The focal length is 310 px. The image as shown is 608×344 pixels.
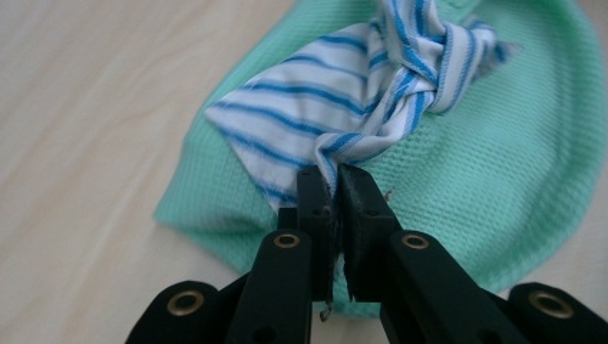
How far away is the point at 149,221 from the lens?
132 mm

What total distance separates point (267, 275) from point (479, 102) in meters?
0.103

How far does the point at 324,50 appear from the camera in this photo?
0.130m

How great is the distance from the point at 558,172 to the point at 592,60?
42mm

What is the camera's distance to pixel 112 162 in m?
0.144

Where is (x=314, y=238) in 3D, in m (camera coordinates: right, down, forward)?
(0.003, 0.016, 0.076)

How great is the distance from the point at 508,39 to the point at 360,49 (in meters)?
0.064

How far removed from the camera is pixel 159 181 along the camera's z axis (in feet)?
0.455

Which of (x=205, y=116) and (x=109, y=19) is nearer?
(x=205, y=116)

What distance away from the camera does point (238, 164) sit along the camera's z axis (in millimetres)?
106

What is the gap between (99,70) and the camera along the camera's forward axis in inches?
6.52

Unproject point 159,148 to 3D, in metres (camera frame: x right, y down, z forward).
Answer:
(-0.067, -0.011, 0.145)

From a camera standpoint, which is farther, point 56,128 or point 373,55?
point 56,128

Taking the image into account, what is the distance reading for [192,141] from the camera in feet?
0.379

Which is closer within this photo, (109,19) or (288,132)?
(288,132)

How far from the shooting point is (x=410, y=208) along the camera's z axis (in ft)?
0.323

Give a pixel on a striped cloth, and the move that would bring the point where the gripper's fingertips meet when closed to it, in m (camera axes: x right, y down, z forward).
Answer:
(373, 92), offset (0.016, -0.036, -0.001)
